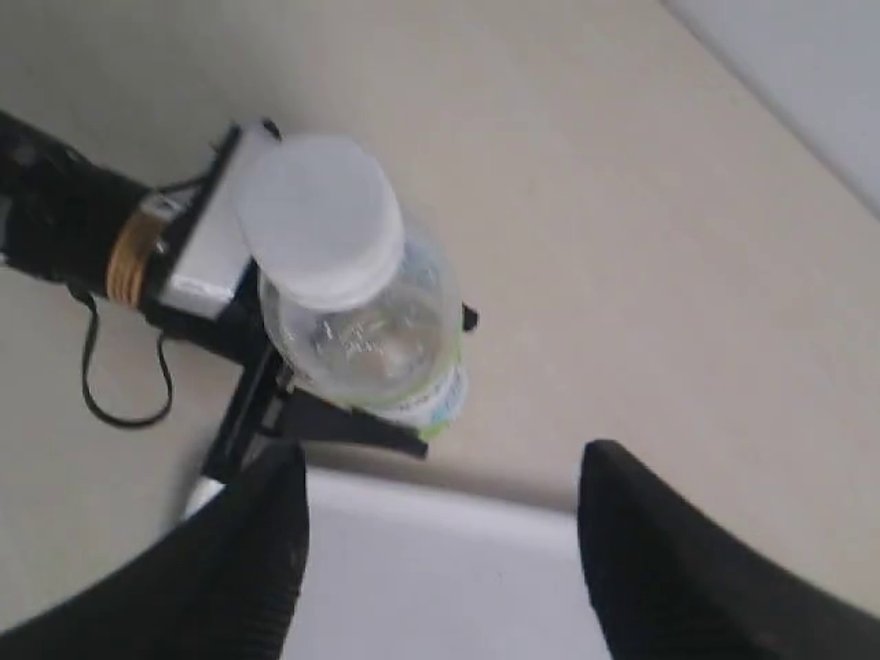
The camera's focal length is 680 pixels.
| the cap @ (x=319, y=222) real width | 0.037 m |
